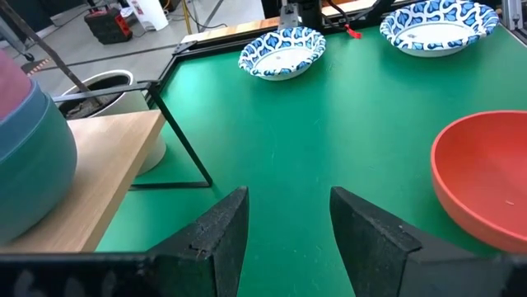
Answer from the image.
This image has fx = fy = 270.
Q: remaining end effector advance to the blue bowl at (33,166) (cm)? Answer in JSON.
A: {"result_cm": 7.1}
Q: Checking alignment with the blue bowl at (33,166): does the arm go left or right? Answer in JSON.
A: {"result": "left"}
